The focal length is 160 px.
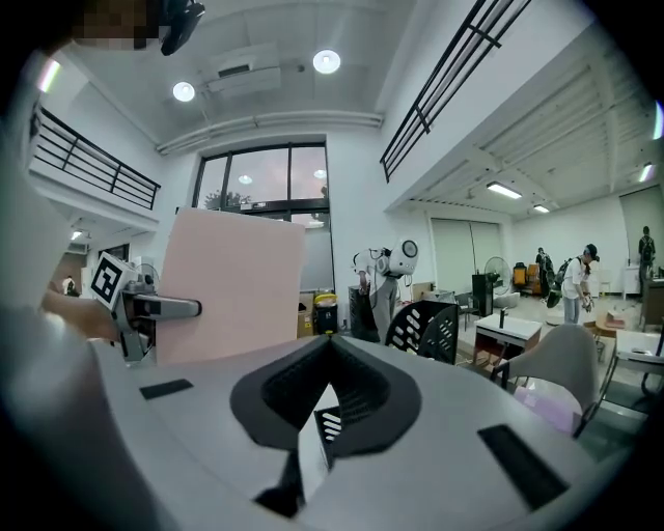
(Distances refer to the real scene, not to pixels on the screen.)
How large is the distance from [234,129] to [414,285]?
577.8 centimetres

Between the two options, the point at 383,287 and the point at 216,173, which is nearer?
the point at 383,287

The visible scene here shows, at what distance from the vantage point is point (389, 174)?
3.122 metres

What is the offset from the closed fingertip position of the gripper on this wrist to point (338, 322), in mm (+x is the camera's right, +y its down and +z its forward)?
(124, 1205, 2938)

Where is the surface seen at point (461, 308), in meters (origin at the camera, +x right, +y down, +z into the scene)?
(2.746, 1.045, 2.733)

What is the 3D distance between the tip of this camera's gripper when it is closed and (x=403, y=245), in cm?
144.2

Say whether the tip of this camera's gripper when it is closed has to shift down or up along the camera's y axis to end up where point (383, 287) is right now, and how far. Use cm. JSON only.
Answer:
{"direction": "down", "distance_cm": 23.7}

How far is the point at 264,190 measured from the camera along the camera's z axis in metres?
3.365

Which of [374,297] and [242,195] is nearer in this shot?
[374,297]

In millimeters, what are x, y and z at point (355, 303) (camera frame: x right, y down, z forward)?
(333, 646, 2268)

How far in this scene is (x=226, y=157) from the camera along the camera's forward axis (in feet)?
10.982

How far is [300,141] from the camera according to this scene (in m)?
3.484

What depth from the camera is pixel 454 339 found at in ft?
0.731

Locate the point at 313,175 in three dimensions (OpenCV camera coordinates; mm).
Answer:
(-459, -2029, 3503)

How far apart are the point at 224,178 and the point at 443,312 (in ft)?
15.568

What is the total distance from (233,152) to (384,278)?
190.16 inches

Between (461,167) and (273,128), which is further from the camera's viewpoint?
(273,128)

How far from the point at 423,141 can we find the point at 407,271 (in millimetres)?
1835

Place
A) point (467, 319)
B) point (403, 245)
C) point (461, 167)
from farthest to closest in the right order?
point (467, 319) → point (461, 167) → point (403, 245)

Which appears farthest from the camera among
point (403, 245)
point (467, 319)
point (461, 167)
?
point (467, 319)

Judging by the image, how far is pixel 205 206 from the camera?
320.1 cm

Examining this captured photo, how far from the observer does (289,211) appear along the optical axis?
3.345 m

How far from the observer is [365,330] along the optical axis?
2.173 m

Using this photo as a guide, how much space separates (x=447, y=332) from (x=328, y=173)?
3696 millimetres

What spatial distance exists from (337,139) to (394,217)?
7.821 ft

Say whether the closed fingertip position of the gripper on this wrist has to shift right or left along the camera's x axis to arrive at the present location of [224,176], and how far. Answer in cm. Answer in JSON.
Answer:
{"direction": "left", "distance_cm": 276.4}

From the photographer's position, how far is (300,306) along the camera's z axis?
2751mm
